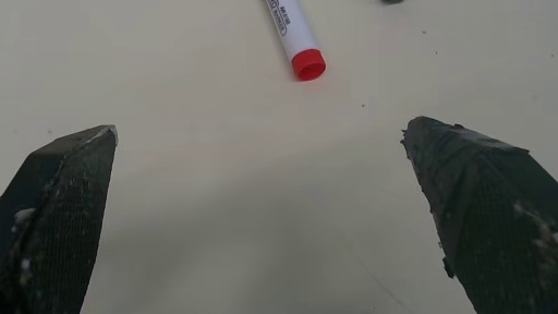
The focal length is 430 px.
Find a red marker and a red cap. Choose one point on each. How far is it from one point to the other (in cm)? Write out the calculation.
Red marker: pixel (298, 38), depth: about 18.6 cm
Red cap: pixel (307, 64), depth: about 17.9 cm
Difference in the image plane: about 1.2 cm
Depth difference = 18.6 - 17.9 = 0.7 cm
Distance = sqrt(difference in the image plane^2 + depth difference^2) = sqrt(1.2^2 + 0.7^2) = 1.4 cm
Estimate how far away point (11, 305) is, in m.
0.057
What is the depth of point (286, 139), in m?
0.170
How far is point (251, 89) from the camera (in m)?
0.185
